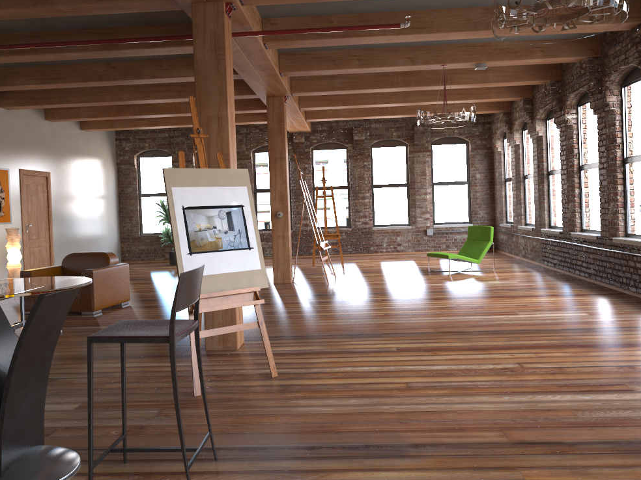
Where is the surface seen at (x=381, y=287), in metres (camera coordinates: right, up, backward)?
(0.92, -0.71, -8.71)

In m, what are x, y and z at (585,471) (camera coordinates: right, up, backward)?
(1.20, -1.05, -2.66)

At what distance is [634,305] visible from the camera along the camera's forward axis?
257 inches

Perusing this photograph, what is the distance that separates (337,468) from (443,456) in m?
0.52

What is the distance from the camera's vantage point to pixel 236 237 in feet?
14.3

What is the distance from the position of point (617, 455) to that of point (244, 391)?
228 cm

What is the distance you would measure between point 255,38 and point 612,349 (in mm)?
4554

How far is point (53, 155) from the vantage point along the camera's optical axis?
11.4m

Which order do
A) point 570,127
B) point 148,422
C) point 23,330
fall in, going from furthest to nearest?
point 570,127 → point 148,422 → point 23,330

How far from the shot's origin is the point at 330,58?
7838mm

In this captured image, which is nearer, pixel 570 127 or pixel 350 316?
pixel 350 316

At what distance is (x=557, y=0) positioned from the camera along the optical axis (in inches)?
125

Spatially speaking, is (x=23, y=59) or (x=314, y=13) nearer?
(x=314, y=13)

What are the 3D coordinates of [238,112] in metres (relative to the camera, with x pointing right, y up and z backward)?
(-1.57, 2.46, -11.00)

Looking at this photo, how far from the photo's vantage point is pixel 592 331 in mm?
5352

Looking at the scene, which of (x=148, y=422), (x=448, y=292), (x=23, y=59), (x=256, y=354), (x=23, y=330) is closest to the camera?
(x=23, y=330)

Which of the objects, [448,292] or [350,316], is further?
[448,292]

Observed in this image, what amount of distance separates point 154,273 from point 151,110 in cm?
332

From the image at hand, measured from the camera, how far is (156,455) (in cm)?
301

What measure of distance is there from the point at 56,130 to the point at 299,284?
618cm

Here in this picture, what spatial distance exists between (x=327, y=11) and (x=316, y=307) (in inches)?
137

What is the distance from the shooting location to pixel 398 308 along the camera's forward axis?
6.88 meters

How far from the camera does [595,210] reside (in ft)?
28.1
